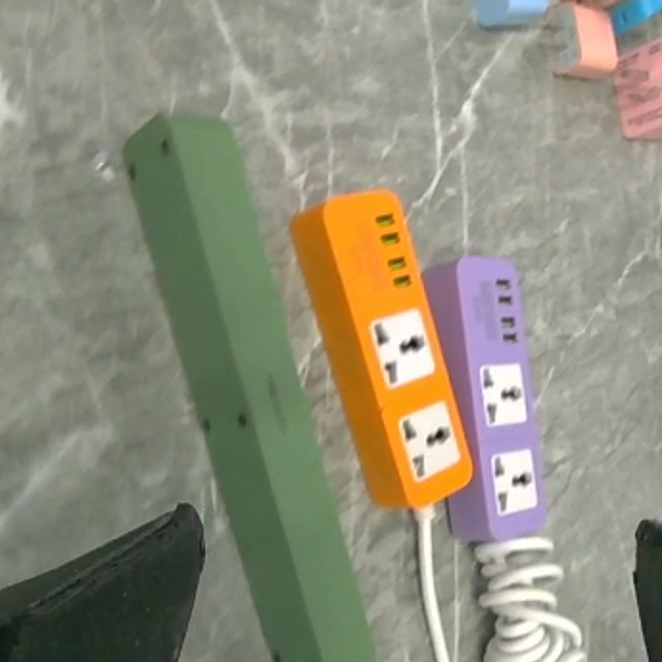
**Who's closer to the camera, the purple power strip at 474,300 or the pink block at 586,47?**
purple power strip

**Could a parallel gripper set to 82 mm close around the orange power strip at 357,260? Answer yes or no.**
yes

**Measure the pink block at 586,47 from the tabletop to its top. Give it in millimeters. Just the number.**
28

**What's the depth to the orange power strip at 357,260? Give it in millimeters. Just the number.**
362

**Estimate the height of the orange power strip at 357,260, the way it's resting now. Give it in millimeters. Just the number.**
31

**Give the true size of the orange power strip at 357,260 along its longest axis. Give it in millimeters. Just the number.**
157

